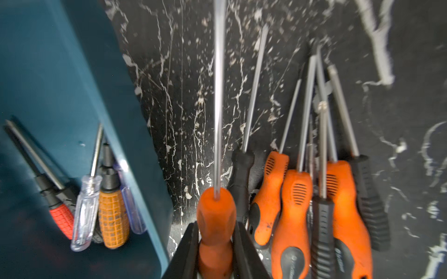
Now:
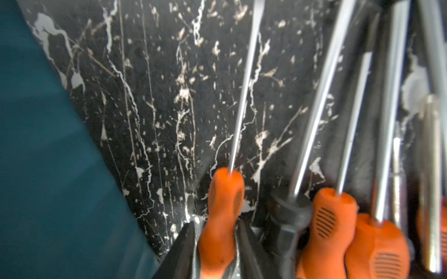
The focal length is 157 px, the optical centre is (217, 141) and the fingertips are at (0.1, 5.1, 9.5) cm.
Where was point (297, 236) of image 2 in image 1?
[247, 172]
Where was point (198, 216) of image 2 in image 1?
[203, 179]
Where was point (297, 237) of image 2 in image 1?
[247, 174]
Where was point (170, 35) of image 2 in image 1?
[196, 70]
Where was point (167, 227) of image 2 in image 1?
[182, 188]
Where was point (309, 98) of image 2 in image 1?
[268, 105]
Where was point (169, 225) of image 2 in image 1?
[183, 187]
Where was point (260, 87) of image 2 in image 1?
[242, 98]
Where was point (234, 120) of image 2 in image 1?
[228, 116]
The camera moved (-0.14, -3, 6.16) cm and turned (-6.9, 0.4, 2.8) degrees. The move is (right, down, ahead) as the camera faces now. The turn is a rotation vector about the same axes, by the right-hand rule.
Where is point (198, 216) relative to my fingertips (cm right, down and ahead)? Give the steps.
Match in image 1: (203, 179)
Lens distortion: small
Corrected for the turn = (203, 179) rotated by (6.9, -0.4, -2.8) degrees = (204, 160)
Disparity in y = 160 - 216 = -56 px
Pixels from centre = 160 - 141 = 19 px
Depth = (focal length * move down - pixels from centre * move ahead) / disparity = (157 * (-3) - 19 * 6.16) / (-56) = (-471 - 117.04) / (-56) = -588.04 / (-56) = 10.5 cm
Right of the camera ~ -1.2 cm
Down from the camera ~ 4.7 cm
From the fingertips = (right, down, depth) - fingertips = (-1.2, 4.7, 10.5) - (0.1, 5.1, 9.5) = (-1.3, -0.4, 1.0) cm
Would the fingertips close on that exact spot? maybe
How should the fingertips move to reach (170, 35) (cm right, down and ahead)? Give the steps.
Match in image 1: (196, 70)
Lens distortion: small, but non-square pixels can throw off triangulation
Depth by eye ~ 7.9 cm
Right of the camera ~ -2.4 cm
Down from the camera ~ -5.0 cm
From the fingertips = (right, down, depth) - fingertips = (-2.4, -5.0, 7.9) - (0.1, 5.1, 9.5) = (-2.5, -10.1, -1.6) cm
Would the fingertips close on that exact spot? no
